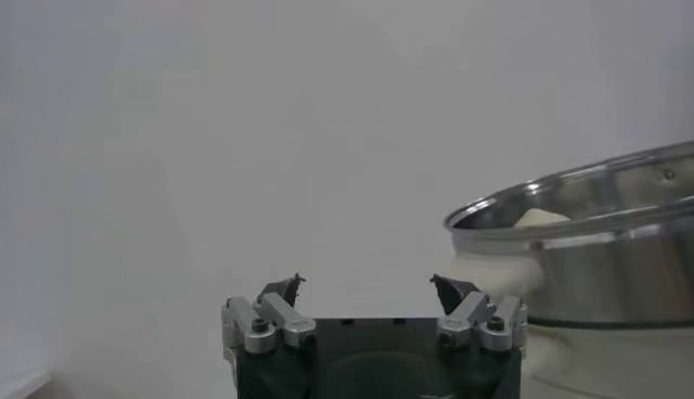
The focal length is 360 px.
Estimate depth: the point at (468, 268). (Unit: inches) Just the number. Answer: 11.2
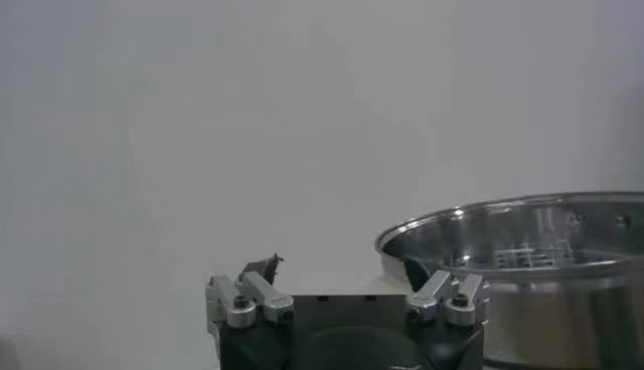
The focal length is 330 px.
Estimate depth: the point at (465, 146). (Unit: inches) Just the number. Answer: 27.6
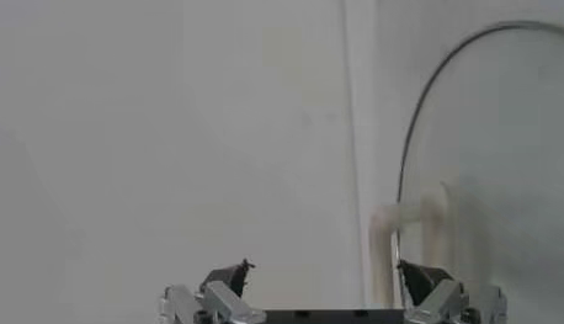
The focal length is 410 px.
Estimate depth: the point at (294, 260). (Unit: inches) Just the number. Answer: 21.4
